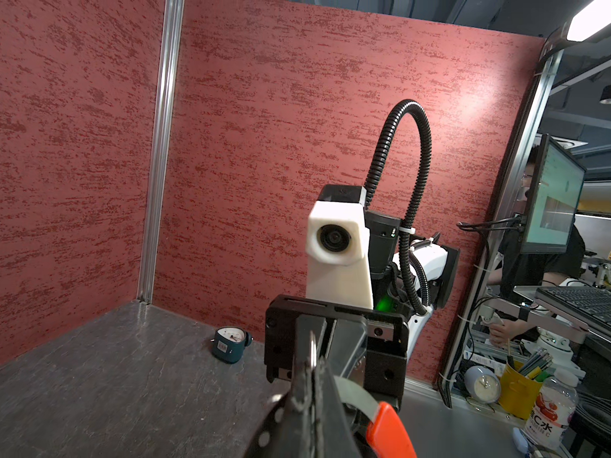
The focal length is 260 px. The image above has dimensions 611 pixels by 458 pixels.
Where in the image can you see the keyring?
[387,430]

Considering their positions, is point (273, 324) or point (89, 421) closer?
point (273, 324)

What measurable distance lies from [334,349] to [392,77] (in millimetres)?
745

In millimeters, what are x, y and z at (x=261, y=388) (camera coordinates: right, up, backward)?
(-108, -367, -641)

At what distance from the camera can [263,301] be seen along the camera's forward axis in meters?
0.87

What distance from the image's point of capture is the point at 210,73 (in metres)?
0.80

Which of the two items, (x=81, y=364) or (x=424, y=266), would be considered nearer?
(x=424, y=266)

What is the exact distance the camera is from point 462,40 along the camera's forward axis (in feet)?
2.14

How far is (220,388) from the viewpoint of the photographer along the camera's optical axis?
617 mm

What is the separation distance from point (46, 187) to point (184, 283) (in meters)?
0.45

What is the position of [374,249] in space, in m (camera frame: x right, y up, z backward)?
(0.067, -0.019, -0.246)

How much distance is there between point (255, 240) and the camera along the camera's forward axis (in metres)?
0.84

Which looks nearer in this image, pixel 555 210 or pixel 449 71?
pixel 555 210

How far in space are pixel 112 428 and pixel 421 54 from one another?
1041mm

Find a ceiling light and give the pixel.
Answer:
(607, 20)

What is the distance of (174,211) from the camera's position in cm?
88.8

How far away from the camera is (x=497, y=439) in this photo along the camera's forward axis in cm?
63.8

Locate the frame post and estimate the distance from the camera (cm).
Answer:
(520,158), 63.6 cm

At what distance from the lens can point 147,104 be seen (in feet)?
2.57

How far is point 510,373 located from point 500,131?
649 millimetres
